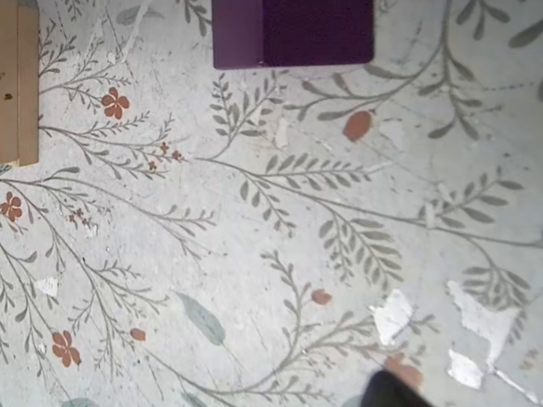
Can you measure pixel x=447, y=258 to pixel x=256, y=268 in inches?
2.5
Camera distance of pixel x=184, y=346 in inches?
9.1
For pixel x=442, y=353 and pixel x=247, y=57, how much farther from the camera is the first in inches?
1.0
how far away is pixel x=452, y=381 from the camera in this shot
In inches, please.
7.9
